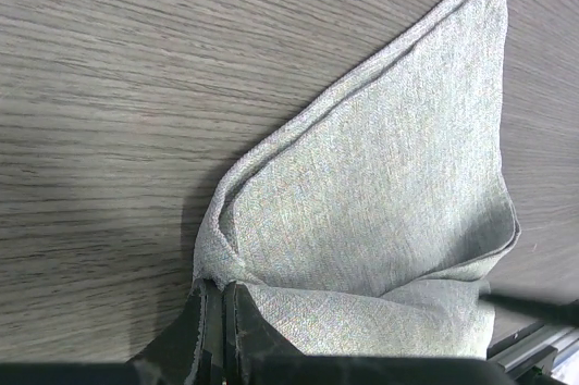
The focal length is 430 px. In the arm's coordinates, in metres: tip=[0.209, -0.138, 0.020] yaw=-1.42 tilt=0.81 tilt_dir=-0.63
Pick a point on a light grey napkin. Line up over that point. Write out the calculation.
Light grey napkin: pixel (362, 224)
Where the gripper would land: (206, 281)
Error right in the picture ≈ 0.089 m
Error up in the picture ≈ 0.006 m
Picture right, in the arm's axes = (cos(yaw), sin(yaw)) = (cos(-1.42), sin(-1.42)) = (0.150, -0.989)
Picture up, in the arm's axes = (-sin(yaw), cos(yaw)) = (0.989, 0.150)
Move = error right * picture right + error up * picture up = 0.089 * (0.150, -0.989) + 0.006 * (0.989, 0.150) = (0.019, -0.087) m
Goal = tip + move = (0.209, -0.138) + (0.019, -0.087) = (0.228, -0.225) m
Length of the move = sqrt(0.019^2 + (-0.087)^2) = 0.089 m
Lined up before the move (within 0.02 m)? 0.089 >= 0.02, so no
